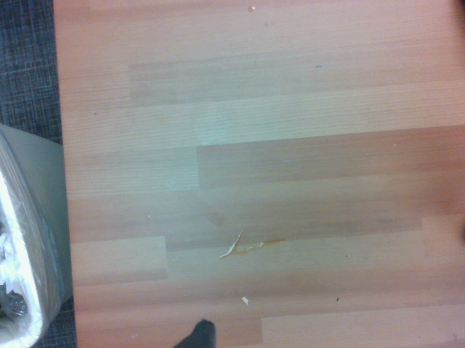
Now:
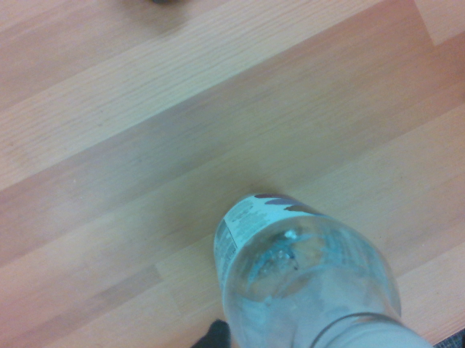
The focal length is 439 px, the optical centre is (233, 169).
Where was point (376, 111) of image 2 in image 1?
out of view
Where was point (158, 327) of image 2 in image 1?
[407, 257]
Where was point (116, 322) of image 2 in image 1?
[383, 242]
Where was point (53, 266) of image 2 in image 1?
[359, 191]
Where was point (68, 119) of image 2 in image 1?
[405, 106]
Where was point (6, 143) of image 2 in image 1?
[363, 107]
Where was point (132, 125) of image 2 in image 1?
[443, 124]
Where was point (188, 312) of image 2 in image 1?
[430, 257]
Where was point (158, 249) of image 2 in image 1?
[427, 209]
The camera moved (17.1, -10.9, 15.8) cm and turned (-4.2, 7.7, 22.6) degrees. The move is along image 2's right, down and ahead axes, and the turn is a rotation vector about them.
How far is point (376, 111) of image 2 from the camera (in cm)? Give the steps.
Same point in image 1: out of view, so can't triangulate
Estimated depth ≈ 29.9 cm
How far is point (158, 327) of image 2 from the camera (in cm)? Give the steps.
Same point in image 1: (407, 257)
Lens distortion: small
Corrected for the turn = (407, 257) rotated by (4.2, -7.7, -22.6) degrees = (355, 163)
Disparity in x = 355 - 158 = 197 px
Pixels from centre = 355 - 233 = 122 px
Depth = (focal length * move right - pixels from centre * move ahead) / disparity = (439 * 17.1 - 122 * 15.8) / 197 = (7506.9 - 1927.6) / 197 = 5579.3 / 197 = 28.3 cm
